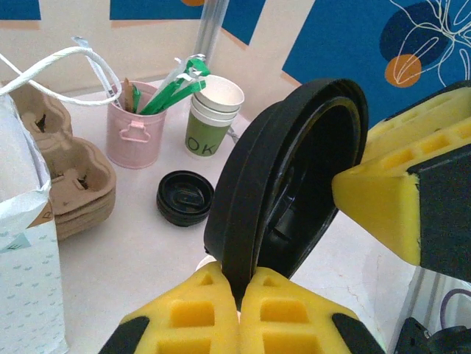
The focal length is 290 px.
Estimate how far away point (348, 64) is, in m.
0.597
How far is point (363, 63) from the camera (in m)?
0.579
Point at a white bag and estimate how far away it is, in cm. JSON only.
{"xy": [32, 307], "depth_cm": 19.0}
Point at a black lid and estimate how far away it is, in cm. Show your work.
Location: (185, 193)
Edge pixels: (177, 225), (190, 171)
Apparent size = sqrt((190 - 177)^2 + (225 - 171)^2) = 56 px
Real size ≈ 9.3 cm
Distance from the camera = focal length * real size / apparent size = 290 * 9.3 / 56 = 48.2 cm
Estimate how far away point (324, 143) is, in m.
0.127
